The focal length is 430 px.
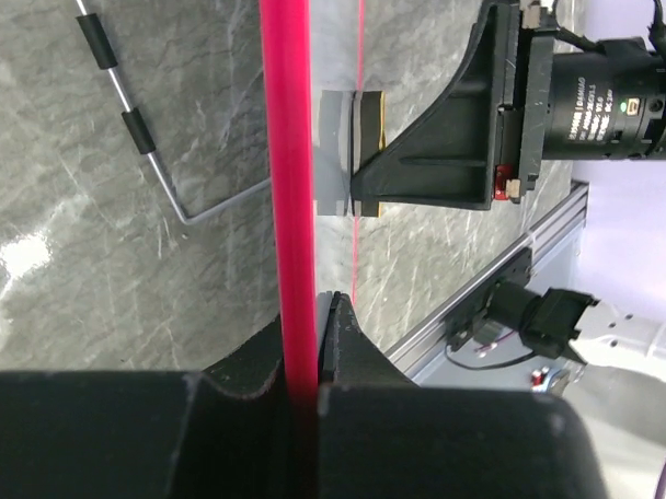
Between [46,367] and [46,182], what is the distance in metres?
0.122

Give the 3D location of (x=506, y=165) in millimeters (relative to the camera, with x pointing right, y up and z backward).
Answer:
(90, 44, -222)

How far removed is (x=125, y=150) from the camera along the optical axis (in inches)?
10.49

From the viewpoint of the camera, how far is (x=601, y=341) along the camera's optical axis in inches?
18.66

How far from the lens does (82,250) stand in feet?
0.884

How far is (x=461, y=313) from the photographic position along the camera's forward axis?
588 millimetres

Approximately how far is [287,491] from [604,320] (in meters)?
0.521

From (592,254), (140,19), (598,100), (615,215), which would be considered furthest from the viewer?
(592,254)

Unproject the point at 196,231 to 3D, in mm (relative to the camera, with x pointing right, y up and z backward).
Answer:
(-100, 13, -314)

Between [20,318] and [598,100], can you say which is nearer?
[598,100]

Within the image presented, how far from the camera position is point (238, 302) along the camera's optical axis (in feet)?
1.174

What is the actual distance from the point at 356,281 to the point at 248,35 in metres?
0.249

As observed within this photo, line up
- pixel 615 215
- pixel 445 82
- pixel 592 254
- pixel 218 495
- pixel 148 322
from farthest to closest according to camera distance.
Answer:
1. pixel 592 254
2. pixel 615 215
3. pixel 445 82
4. pixel 148 322
5. pixel 218 495

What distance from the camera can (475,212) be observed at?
0.542 meters

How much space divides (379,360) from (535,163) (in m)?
0.168

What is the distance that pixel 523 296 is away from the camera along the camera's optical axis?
585 mm

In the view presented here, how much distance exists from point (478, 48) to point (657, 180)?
62.2cm

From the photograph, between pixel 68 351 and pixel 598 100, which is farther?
pixel 68 351

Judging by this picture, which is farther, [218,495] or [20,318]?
[20,318]

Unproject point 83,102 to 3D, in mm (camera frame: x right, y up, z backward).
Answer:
(-143, 85, -245)

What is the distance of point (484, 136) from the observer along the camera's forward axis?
0.220 metres

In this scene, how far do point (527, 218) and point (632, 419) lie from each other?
0.670 metres

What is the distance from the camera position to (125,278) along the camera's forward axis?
0.292 m
